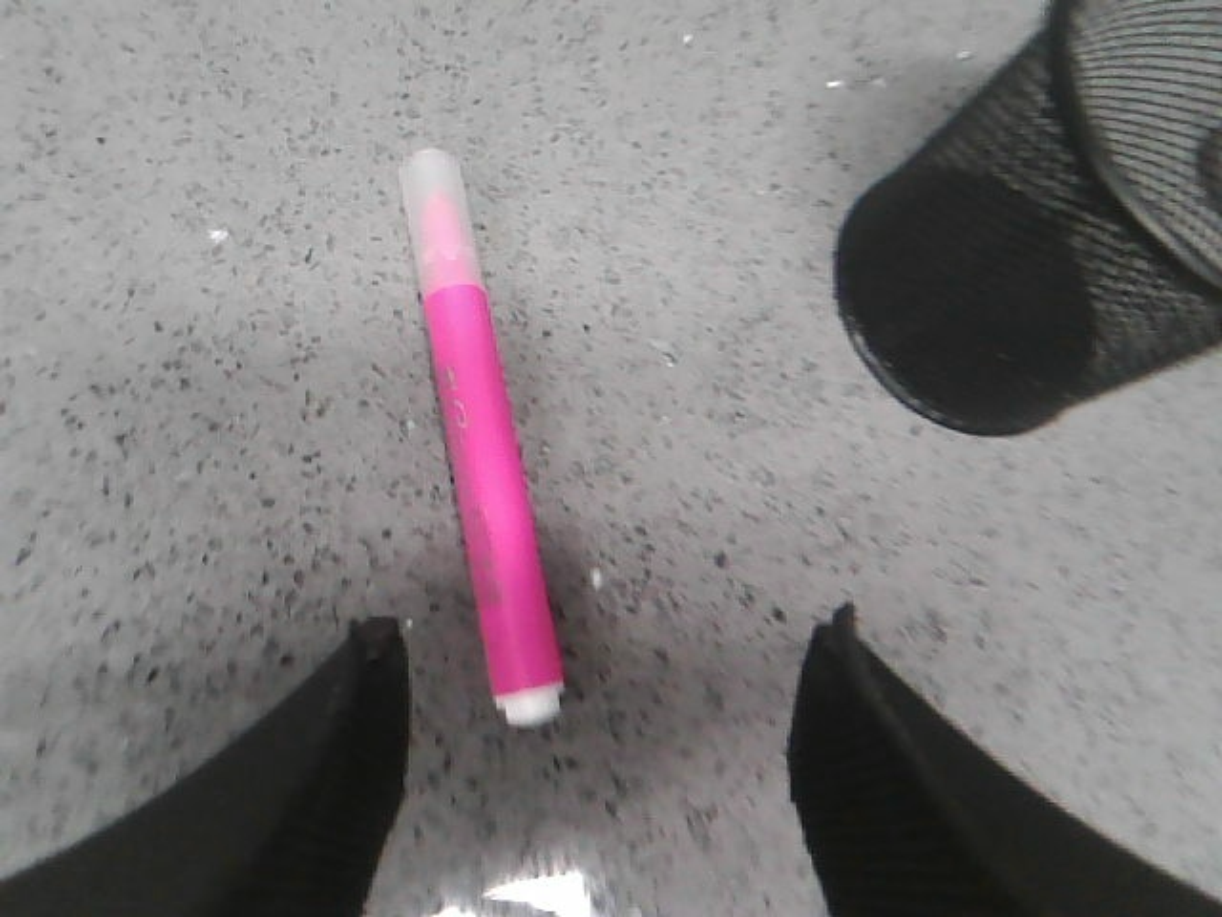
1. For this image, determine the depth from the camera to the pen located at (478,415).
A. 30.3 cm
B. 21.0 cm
B
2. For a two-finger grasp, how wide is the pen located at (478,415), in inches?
0.6 in.
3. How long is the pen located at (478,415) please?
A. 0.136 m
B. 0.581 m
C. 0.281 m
A
